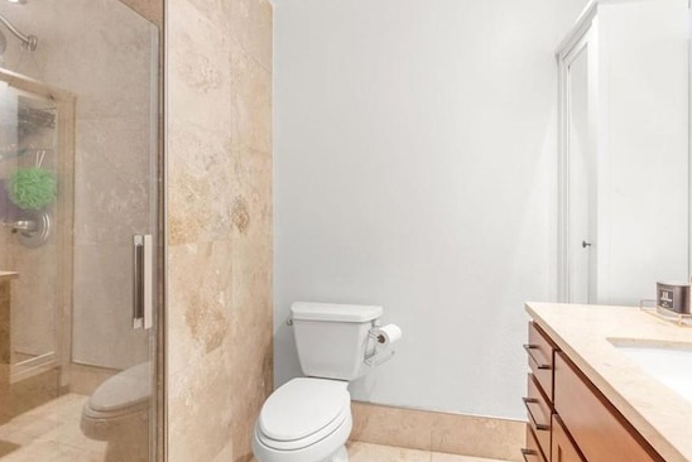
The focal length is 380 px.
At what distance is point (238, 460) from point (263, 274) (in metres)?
0.85

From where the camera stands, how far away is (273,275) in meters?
2.07

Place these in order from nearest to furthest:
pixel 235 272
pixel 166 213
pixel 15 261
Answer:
pixel 15 261 → pixel 166 213 → pixel 235 272

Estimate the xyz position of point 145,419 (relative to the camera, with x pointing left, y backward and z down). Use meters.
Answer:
(0.68, -1.31, 0.64)

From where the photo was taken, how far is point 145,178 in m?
1.32

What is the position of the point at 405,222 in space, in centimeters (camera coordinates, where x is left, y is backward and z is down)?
(-31, -192, -4)

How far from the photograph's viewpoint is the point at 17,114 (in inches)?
43.5

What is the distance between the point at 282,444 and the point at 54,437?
678 mm

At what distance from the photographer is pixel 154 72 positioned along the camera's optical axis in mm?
1317

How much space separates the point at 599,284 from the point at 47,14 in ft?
6.71

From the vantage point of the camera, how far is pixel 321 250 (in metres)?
2.02

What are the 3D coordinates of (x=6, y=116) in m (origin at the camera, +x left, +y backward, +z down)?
(0.95, -1.09, -0.32)

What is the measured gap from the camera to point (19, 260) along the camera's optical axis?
1.12 metres

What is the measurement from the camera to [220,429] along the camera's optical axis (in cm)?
160

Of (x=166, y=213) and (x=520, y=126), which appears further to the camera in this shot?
(x=520, y=126)

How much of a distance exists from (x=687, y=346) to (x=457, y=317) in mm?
1015

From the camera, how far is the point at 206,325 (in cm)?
151

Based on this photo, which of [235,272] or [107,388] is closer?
[107,388]

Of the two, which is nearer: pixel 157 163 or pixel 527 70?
pixel 157 163

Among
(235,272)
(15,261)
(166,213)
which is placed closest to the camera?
(15,261)

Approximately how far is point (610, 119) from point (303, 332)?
1557mm

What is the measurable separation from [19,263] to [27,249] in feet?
0.14

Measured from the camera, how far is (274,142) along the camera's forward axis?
2074mm
